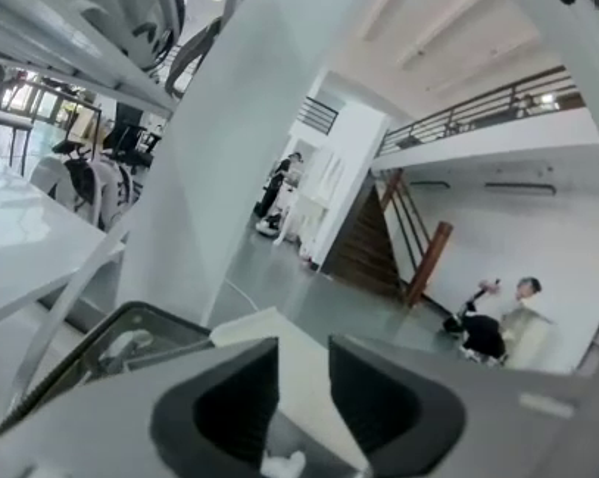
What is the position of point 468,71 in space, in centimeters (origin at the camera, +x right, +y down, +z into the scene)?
(377.2, -367.0, 346.8)

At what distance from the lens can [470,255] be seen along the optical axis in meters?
3.407

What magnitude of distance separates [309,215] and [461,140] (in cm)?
286.0

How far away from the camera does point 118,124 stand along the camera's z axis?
154.8cm

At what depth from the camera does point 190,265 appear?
1.420 ft

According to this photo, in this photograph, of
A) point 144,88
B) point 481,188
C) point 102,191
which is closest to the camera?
point 144,88

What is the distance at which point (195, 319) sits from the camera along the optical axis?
457mm

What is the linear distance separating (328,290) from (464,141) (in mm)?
3262

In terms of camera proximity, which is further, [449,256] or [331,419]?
[449,256]

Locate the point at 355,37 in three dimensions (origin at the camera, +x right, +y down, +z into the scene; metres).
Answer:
(1.405, -4.958, 4.227)

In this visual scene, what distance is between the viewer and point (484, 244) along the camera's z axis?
319.9cm

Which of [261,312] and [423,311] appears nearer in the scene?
[261,312]

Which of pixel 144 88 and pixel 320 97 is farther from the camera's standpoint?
pixel 320 97

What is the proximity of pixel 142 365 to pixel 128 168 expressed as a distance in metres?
1.279

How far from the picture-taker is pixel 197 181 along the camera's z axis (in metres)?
0.403

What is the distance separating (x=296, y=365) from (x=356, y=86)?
6.786 m

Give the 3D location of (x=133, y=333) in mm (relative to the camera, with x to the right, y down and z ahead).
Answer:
(-252, 147, 279)

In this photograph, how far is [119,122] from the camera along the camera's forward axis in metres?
1.542

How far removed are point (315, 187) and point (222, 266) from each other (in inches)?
137.01

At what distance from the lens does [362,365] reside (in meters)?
0.076

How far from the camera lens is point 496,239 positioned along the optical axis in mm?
3013

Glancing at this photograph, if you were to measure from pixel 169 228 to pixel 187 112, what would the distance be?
0.237 m

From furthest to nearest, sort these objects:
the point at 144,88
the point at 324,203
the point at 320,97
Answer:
the point at 320,97, the point at 324,203, the point at 144,88
